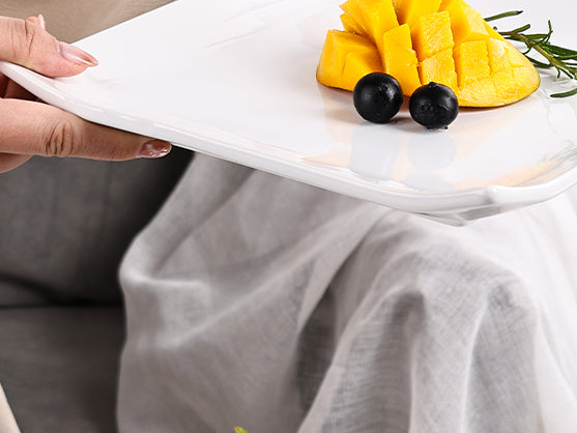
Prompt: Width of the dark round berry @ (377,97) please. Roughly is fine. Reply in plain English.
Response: Maybe 2 cm.

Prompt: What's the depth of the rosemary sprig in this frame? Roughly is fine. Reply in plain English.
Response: I'd estimate 66 cm.

